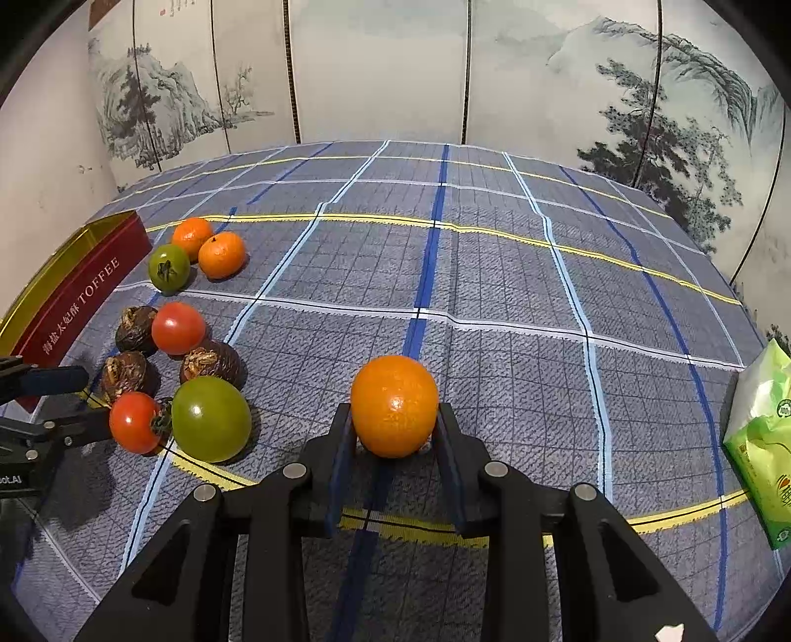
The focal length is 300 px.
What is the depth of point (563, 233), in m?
0.24
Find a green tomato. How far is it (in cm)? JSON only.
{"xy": [210, 413], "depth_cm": 9.7}
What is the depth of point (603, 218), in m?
0.28
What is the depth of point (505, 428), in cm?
12.3
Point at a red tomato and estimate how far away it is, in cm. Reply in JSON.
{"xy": [179, 326], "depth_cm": 13.8}
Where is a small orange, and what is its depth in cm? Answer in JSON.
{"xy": [191, 232], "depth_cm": 20.3}
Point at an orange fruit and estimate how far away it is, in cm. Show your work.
Position in the image: (394, 393)
Opposite edges: (395, 355), (395, 457)
Size in the image = 457 − 355 = 102 px
Physical size ≈ 3.7 cm
Distance = focal length × physical size / size in the image = 300 × 3.7 / 102 = 10.9 cm
